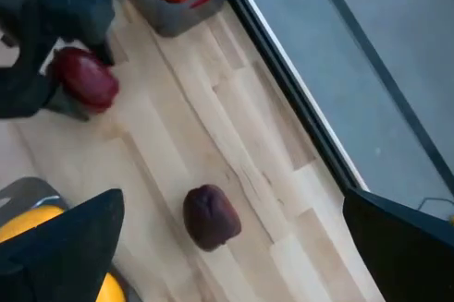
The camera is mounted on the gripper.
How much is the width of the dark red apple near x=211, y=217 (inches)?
2.3 in

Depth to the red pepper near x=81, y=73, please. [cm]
29.8 cm

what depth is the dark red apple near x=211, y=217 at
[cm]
33.7 cm

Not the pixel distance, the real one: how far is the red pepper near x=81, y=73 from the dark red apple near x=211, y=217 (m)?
0.202 m

